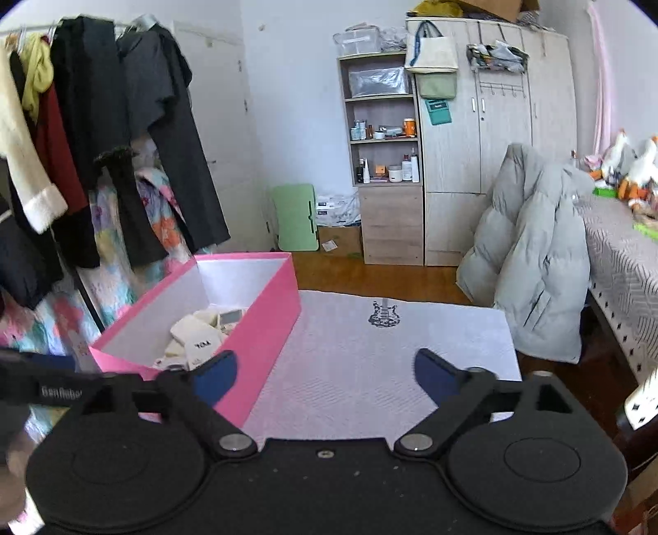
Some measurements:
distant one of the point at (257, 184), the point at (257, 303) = point at (257, 184)
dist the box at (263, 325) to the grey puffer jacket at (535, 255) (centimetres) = 71
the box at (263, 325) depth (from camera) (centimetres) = 39
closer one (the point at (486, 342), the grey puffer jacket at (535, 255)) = point at (486, 342)
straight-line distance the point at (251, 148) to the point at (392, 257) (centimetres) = 143
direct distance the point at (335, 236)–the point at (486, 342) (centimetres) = 206
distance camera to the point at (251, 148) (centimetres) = 228
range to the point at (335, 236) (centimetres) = 240
